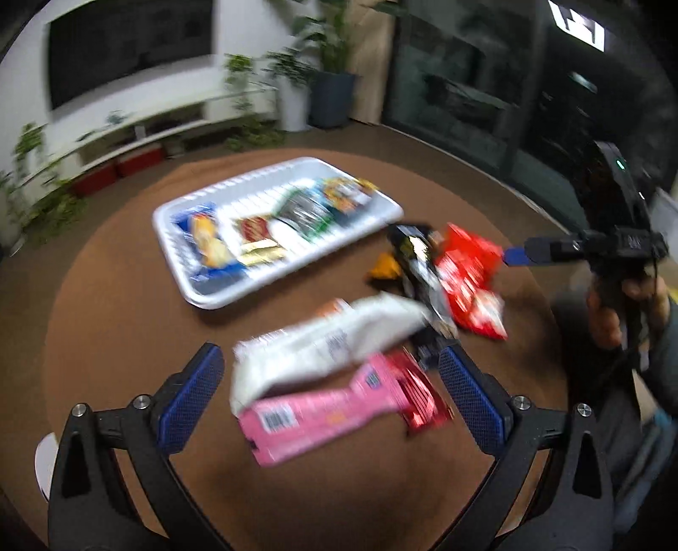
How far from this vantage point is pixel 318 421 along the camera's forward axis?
0.589 feet

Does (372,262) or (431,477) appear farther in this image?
(372,262)

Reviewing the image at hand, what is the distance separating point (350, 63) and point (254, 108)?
1196mm

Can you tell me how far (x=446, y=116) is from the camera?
2231 mm

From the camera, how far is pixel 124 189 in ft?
4.32

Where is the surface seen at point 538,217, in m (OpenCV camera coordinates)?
(1.669, -0.443, 1.609)

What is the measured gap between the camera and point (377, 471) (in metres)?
0.16

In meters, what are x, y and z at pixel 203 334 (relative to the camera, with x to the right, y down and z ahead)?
(-0.134, 0.063, 0.233)

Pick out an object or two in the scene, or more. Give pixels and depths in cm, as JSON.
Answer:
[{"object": "pink packet", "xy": [313, 413], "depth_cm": 18.1}, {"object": "white tray", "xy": [178, 271], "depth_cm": 24.0}, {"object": "counter", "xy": [126, 339], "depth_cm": 21.0}]

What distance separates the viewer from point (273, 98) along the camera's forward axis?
178.7cm

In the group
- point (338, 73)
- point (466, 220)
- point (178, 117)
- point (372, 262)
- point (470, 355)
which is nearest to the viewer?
point (470, 355)

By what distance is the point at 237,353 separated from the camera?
221mm

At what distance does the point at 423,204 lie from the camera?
1.484ft

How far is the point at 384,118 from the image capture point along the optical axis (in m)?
2.65

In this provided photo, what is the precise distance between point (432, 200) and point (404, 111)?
2.71m

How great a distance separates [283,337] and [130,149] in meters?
2.01

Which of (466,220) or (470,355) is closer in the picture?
(470,355)

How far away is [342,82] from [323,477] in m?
2.58
